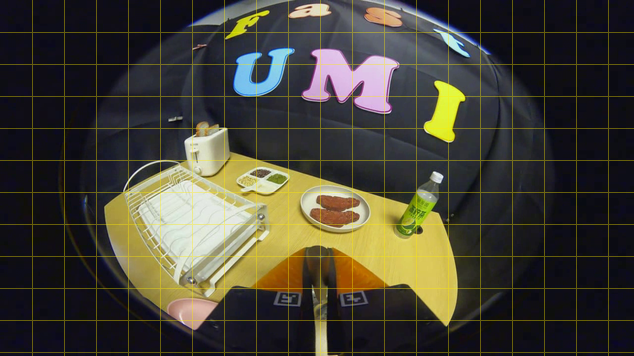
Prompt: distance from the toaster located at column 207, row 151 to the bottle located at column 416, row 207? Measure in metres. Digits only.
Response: 0.632

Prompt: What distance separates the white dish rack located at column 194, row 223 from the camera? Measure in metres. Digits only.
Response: 0.293

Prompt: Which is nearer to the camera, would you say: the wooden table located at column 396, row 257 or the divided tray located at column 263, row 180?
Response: wooden table

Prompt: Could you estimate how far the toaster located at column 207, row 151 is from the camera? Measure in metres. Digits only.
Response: 0.429

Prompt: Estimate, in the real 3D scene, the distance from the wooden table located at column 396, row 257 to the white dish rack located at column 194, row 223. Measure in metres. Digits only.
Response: 0.490

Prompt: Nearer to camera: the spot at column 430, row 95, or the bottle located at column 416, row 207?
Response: bottle located at column 416, row 207

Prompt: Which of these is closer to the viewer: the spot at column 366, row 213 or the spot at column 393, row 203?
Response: spot at column 366, row 213

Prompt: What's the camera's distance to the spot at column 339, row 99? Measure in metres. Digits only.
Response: 0.503

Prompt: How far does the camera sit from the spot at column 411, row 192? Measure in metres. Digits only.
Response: 0.615

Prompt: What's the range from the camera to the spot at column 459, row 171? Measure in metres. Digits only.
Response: 0.522

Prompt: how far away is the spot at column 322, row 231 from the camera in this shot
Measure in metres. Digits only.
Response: 0.367

